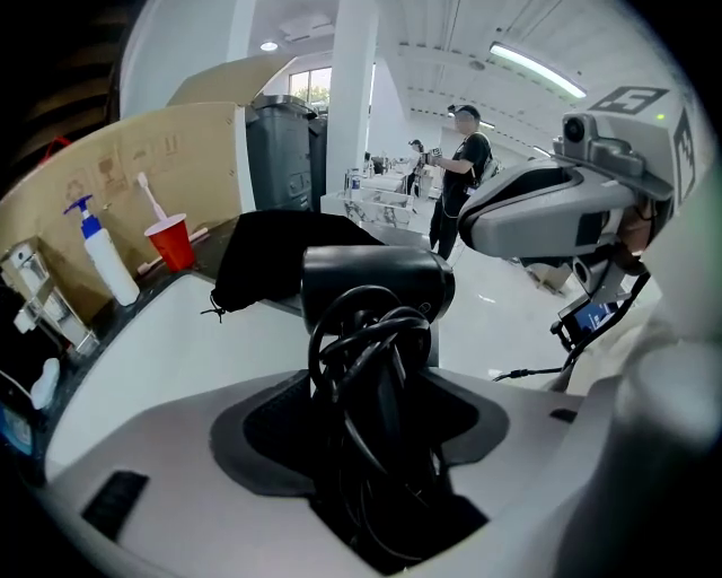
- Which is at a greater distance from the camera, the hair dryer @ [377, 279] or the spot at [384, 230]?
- The spot at [384, 230]
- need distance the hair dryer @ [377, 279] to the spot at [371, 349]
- 4.9 cm
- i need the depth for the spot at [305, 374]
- 9.7 cm
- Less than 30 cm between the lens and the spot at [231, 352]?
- Yes
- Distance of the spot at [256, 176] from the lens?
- 71.5 cm
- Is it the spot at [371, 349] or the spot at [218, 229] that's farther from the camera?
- The spot at [218, 229]
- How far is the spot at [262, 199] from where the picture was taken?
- 79.0 cm
